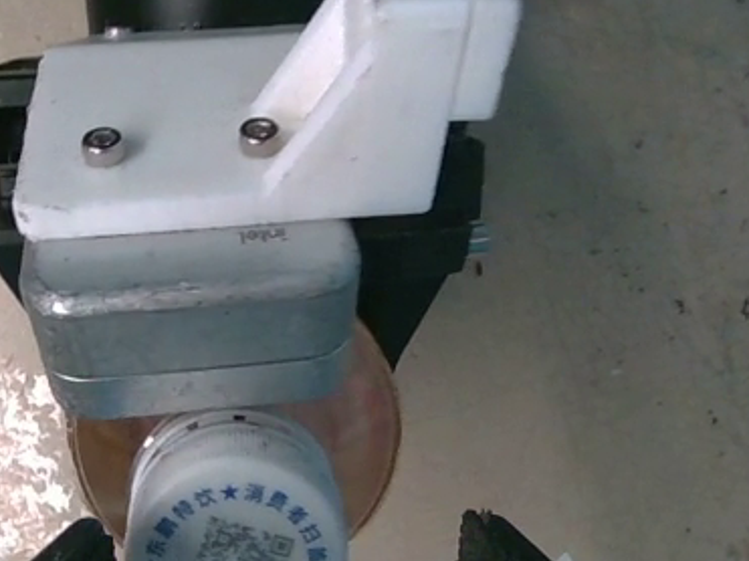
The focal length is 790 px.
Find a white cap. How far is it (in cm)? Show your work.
Pixel: (237, 521)
Edge pixels: (126, 536), (348, 536)
Apparent size = 348 - 126 = 222 px
True size ≈ 2.8 cm
Distance = focal length · true size / apparent size = 790 · 2.8 / 222 = 10.0 cm
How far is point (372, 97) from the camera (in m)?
0.088
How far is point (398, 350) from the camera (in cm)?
18.5
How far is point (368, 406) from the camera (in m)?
0.146
